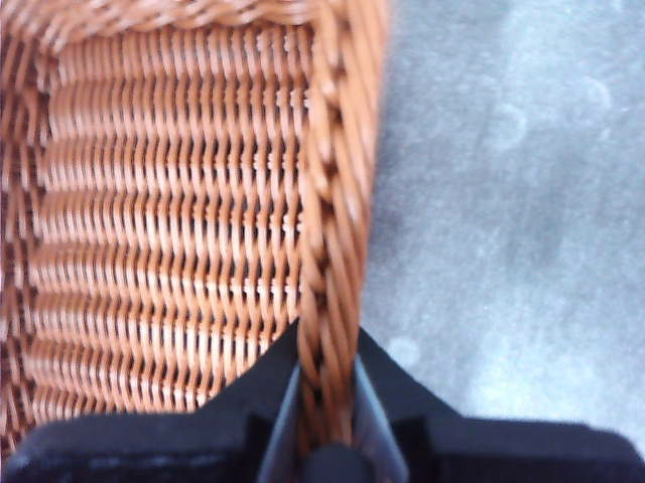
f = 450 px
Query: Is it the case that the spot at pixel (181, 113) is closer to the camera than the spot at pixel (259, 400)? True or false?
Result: false
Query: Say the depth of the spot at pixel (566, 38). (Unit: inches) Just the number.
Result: 5.6
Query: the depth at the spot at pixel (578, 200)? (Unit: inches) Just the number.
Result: 5.7
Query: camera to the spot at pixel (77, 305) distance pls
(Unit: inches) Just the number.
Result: 7.3
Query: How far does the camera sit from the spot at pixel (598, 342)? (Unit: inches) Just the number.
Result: 5.7
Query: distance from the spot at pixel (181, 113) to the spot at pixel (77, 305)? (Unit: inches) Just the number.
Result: 3.5
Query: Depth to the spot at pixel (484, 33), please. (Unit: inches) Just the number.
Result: 5.9
